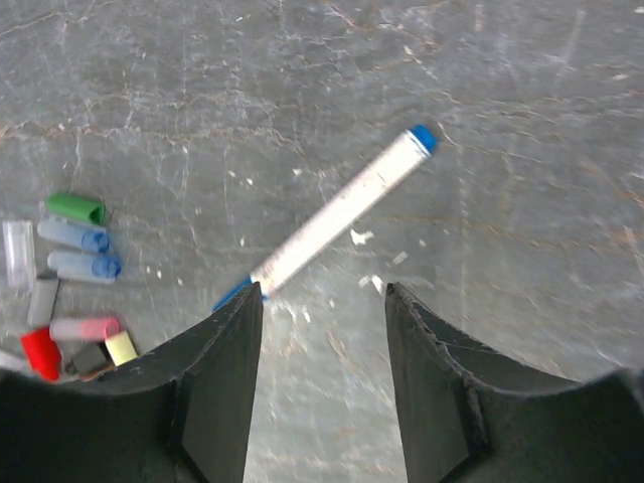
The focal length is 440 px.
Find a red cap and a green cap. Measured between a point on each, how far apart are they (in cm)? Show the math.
Red cap: at (38, 346), depth ≈ 26.2 cm
Green cap: at (81, 208), depth ≈ 24.2 cm
Gap across the image ≈ 9.0 cm
Depth gap = 26.2 - 24.2 = 2.0 cm
Straight-line distance = sqrt(gap across the image^2 + depth gap^2) = sqrt(9.0^2 + 2.0^2) = 9.2 cm
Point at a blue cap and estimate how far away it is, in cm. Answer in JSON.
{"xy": [421, 131], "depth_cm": 20.5}
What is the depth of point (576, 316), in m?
0.204
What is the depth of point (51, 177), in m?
0.255
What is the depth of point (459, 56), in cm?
19.9
